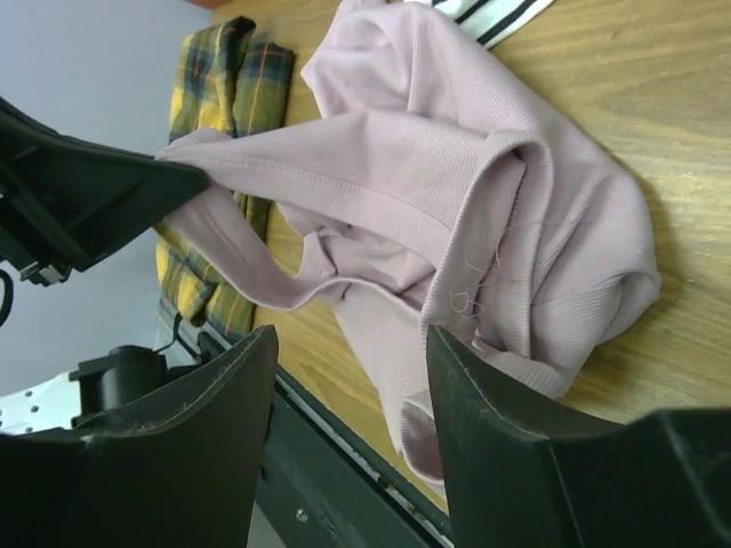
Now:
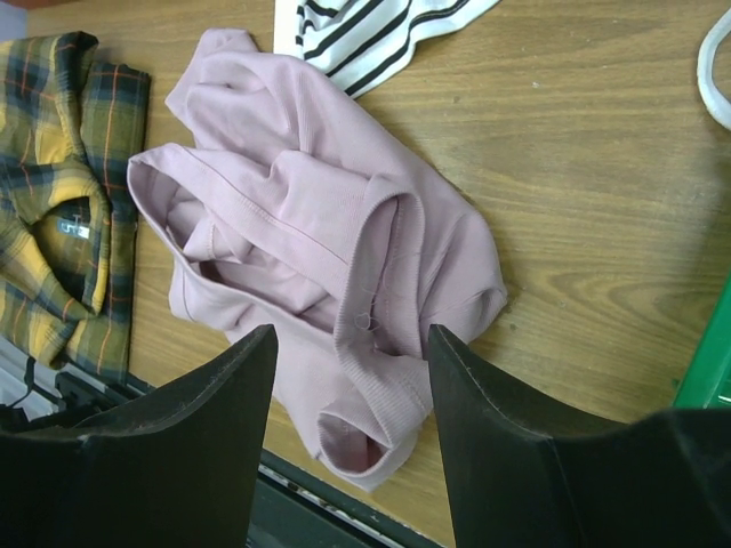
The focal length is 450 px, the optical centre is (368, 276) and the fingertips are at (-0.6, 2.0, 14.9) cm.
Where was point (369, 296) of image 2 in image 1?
[476, 274]
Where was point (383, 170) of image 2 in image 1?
[506, 125]
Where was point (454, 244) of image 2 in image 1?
[590, 213]
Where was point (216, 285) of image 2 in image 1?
[322, 260]
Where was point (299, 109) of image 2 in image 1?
[416, 59]
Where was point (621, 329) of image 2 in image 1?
out of view
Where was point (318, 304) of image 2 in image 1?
[422, 282]
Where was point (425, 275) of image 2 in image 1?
[545, 249]
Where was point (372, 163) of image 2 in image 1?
[494, 117]
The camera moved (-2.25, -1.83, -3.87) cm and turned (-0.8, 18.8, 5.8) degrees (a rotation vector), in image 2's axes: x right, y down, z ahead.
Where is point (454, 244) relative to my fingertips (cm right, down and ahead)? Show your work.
In image 1: (590, 213)
Lens distortion: small
With the camera's turn undone = (590, 213) rotated by (0.8, -18.8, -5.8) degrees = (421, 200)
Disparity in y = 200 - 244 = -44 px
Pixels from centre = 200 - 276 = -76 px
Depth = (focal length * move down - pixels from centre * move ahead) / disparity = (450 * (-1.83) - (-76) * (-3.87)) / (-44) = (-823.5 - 294.12) / (-44) = -1117.62 / (-44) = 25.4 cm
Right of the camera = (x - centre x) * depth / focal length = (454 - 368) * 25.4 / 450 = 4.9 cm
Down from the camera = (y - centre y) * depth / focal length = (244 - 276) * 25.4 / 450 = -1.8 cm
From the fingertips = (right, down, depth) - fingertips = (4.9, -1.8, 25.4) - (-0.6, 2.0, 14.9) = (5.5, -3.8, 10.5) cm
If I closed now, would that point be between the fingertips? no
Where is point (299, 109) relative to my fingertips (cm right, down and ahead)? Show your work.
In image 1: (416, 59)
Lens distortion: small
With the camera's turn undone = (416, 59) rotated by (0.8, -18.8, -5.8) degrees = (243, 49)
Disparity in y = 49 - 109 = -60 px
Pixels from centre = 49 - 276 = -227 px
Depth = (focal length * move down - pixels from centre * move ahead) / disparity = (450 * (-1.83) - (-227) * (-3.87)) / (-60) = (-823.5 - 878.49) / (-60) = -1701.99 / (-60) = 28.4 cm
Right of the camera = (x - centre x) * depth / focal length = (299 - 368) * 28.4 / 450 = -4.4 cm
Down from the camera = (y - centre y) * depth / focal length = (109 - 276) * 28.4 / 450 = -10.5 cm
From the fingertips = (right, down, depth) - fingertips = (-4.4, -10.5, 28.4) - (-0.6, 2.0, 14.9) = (-3.8, -12.5, 13.5) cm
If I closed now, would that point be between the fingertips? no
